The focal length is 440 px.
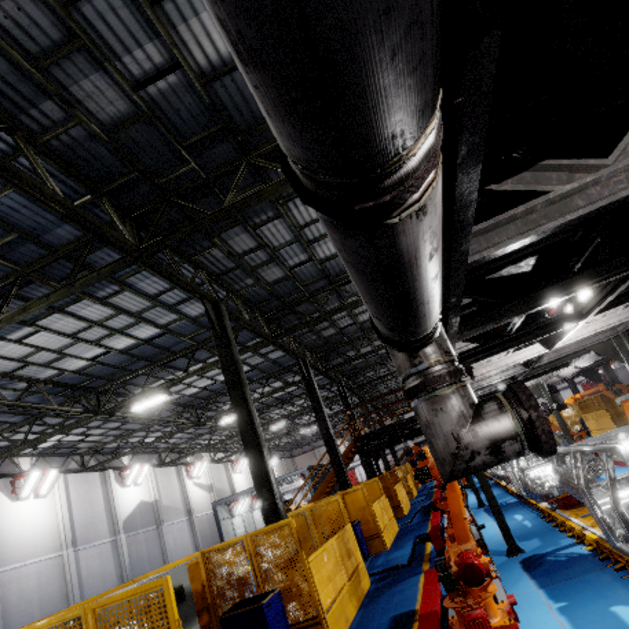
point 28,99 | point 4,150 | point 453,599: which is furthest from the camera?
point 4,150

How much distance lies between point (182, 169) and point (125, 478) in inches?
1003

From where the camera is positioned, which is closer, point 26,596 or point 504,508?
point 504,508

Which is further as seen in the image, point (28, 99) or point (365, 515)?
point (365, 515)

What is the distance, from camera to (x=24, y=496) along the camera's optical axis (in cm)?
2102

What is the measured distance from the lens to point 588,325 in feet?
25.5

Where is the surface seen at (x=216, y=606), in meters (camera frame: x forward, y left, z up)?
(7.95, 1.79, -5.40)

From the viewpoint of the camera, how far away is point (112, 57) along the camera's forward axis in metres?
6.70

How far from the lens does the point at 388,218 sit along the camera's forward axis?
1494 millimetres

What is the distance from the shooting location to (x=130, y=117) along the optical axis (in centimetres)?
766

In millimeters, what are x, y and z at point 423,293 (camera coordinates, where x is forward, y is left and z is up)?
(2316, -577, 104)

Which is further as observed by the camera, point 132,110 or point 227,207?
point 227,207

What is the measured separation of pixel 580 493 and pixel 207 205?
9065mm

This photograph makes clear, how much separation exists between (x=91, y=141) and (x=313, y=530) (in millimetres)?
10363

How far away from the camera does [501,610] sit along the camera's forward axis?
17.1 feet

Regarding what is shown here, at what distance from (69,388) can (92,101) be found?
41.0 ft

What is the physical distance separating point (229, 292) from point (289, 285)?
2.34 meters

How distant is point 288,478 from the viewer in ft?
109

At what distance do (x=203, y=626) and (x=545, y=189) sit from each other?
8574mm

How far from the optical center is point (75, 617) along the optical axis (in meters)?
4.52

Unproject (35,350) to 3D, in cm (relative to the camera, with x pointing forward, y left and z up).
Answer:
(1352, 847, -112)

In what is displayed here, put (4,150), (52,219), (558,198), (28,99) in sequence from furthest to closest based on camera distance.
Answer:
(52,219) > (4,150) > (28,99) > (558,198)

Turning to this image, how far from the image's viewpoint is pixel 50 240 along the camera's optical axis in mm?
9603
